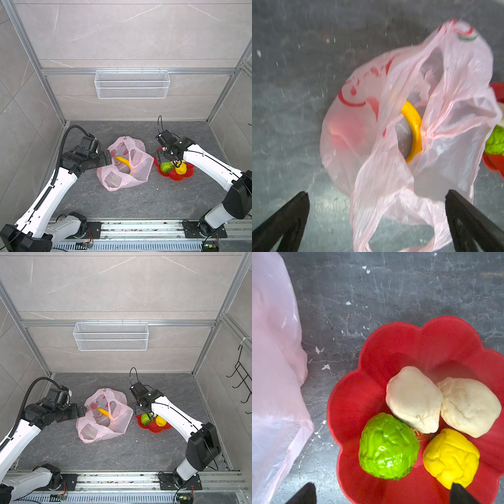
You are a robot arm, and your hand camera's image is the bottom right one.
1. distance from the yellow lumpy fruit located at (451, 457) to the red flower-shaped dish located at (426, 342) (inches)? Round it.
5 inches
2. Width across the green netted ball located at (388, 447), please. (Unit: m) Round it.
0.07 meters
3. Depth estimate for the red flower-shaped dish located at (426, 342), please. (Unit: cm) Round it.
22 centimeters
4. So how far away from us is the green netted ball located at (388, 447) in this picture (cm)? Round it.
17 centimeters
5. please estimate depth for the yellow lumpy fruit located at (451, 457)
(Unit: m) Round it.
0.20 meters
